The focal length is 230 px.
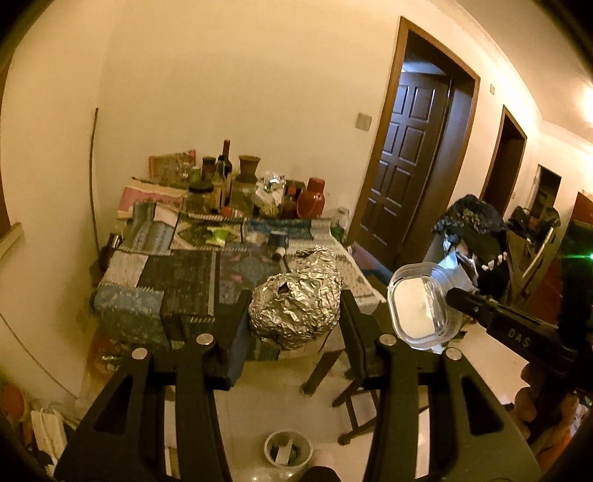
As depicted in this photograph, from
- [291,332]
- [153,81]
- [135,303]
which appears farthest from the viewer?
[153,81]

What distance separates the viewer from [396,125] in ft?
5.966

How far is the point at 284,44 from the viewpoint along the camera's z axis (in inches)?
29.96

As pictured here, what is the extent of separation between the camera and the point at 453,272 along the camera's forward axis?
124.7cm

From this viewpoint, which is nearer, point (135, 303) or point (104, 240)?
point (135, 303)

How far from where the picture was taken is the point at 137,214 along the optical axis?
61.7 centimetres

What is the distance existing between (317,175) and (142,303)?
999mm

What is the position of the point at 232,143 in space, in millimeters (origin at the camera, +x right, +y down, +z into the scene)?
(-299, -447, 965)

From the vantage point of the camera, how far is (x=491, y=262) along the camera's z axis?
1.173 meters

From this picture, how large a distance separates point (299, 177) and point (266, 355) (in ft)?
2.822

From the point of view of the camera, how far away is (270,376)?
100.2 cm

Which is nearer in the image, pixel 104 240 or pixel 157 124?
pixel 157 124

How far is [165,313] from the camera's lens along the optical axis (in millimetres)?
417

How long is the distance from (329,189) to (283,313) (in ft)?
3.862

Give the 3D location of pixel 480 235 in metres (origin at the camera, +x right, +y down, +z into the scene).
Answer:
(1.378, -0.025, 1.301)

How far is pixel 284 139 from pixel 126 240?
2.670 feet

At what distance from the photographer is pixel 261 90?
86.8cm

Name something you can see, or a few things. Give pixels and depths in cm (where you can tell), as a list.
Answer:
- small white bin (287, 449)
- patchwork cloth (177, 274): 52.7 cm
- crumpled foil ball (296, 303): 10.4 cm
- red jug (311, 200): 84.7 cm
- dark door (403, 163): 183.6 cm
